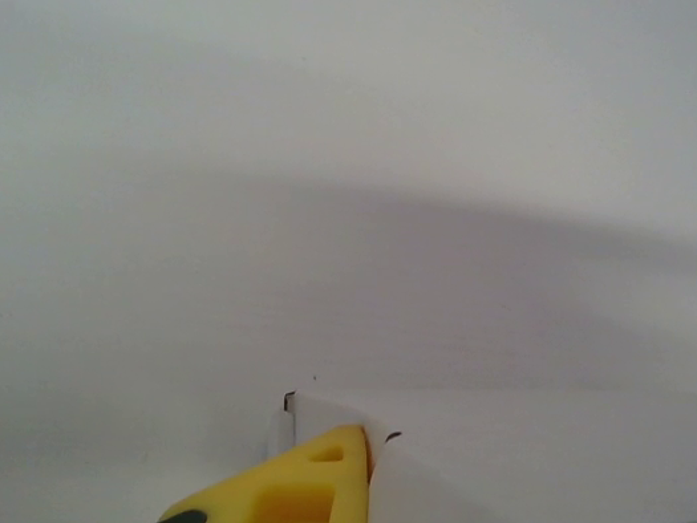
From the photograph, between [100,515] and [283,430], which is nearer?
[100,515]

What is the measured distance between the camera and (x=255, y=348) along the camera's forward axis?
20.6 centimetres

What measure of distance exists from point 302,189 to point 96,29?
118 mm

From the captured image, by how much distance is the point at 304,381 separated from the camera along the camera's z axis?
20.6 cm

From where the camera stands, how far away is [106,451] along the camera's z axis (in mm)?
179

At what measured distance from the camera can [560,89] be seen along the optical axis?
318 mm

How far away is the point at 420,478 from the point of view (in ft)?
0.237

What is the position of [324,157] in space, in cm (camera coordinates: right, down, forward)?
(-1.1, -5.0, 24.9)

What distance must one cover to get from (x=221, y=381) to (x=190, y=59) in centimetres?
15.3

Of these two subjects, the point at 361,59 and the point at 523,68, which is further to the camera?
the point at 523,68

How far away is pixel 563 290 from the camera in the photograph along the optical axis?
0.259 meters

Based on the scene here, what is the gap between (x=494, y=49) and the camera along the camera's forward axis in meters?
0.314

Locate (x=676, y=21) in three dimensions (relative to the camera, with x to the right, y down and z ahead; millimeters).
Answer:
(254, -186, 389)

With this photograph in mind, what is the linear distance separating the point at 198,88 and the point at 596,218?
0.721 feet

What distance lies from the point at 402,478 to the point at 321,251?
16.3 centimetres

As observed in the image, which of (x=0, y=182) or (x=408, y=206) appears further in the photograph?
(x=408, y=206)

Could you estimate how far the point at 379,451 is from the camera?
80 millimetres

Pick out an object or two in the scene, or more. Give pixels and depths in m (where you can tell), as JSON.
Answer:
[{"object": "counter", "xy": [351, 146], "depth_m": 0.256}, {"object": "paper box", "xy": [590, 465]}]
